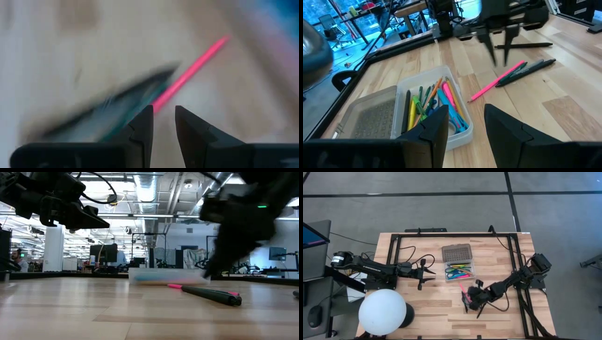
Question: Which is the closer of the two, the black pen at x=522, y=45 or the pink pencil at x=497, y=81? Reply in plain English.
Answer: The nearer one is the pink pencil.

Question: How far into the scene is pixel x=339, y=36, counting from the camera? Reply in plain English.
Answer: Somewhere near 4.084 m.

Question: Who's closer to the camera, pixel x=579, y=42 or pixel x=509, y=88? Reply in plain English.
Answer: That's pixel x=509, y=88.

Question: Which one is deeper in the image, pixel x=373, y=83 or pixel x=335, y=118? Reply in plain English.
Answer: That's pixel x=373, y=83.

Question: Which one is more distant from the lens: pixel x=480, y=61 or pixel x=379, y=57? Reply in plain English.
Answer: Looks like pixel x=379, y=57.

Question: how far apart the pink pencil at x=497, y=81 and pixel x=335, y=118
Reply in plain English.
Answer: 0.428 m

